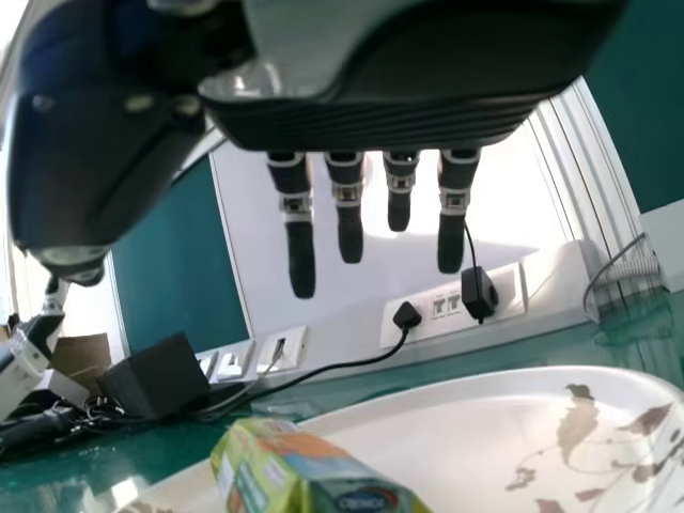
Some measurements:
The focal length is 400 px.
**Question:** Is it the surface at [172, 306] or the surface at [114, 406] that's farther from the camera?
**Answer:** surface at [172, 306]

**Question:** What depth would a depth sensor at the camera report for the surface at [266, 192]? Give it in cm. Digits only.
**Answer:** 88.8

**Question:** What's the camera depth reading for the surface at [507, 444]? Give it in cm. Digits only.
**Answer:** 18.7

